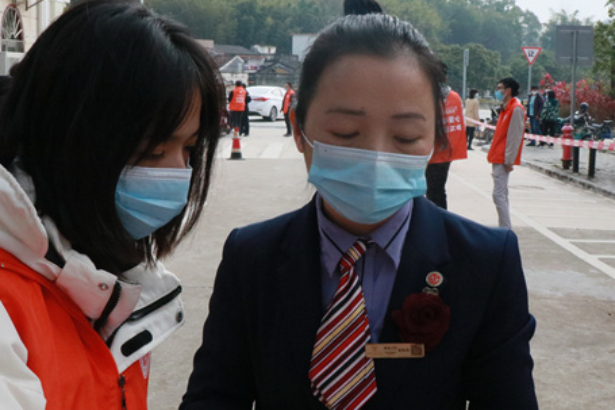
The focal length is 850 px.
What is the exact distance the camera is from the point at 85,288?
124cm

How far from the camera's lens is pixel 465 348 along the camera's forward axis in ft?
5.33

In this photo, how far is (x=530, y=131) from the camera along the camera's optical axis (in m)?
25.5

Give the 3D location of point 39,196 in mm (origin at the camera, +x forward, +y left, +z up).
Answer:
(1262, 401, 12)

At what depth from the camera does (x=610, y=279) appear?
25.3ft

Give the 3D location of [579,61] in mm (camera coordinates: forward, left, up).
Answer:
(18342, -5727, 3019)

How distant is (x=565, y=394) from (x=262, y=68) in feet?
164

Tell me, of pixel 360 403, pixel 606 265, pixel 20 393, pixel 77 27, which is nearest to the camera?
pixel 20 393

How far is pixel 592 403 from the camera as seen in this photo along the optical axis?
4.73 m

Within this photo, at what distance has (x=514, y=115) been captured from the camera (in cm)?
986

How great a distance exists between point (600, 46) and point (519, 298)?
23.6 metres

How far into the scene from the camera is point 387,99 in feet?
5.59

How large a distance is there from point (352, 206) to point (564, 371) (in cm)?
394

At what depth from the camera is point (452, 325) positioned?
1.61 meters

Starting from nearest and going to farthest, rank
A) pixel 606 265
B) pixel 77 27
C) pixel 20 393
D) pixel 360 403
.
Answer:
pixel 20 393 → pixel 77 27 → pixel 360 403 → pixel 606 265

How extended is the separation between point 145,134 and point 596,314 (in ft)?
19.2

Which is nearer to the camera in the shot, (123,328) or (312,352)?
(123,328)

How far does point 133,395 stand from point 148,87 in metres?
0.50

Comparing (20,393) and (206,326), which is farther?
(206,326)

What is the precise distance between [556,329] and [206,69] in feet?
17.2

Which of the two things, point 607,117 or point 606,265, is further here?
point 607,117

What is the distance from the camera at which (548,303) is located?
22.3 ft

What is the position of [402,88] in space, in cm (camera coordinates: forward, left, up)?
(170, -19, 23)
